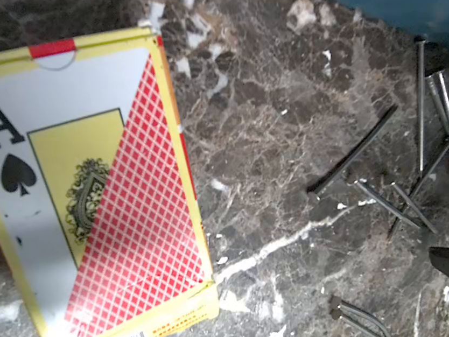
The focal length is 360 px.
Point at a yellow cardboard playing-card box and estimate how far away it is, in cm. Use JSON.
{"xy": [62, 116], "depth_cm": 11.0}
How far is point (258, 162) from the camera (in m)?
0.17
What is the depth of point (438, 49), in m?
0.21
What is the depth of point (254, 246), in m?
0.18
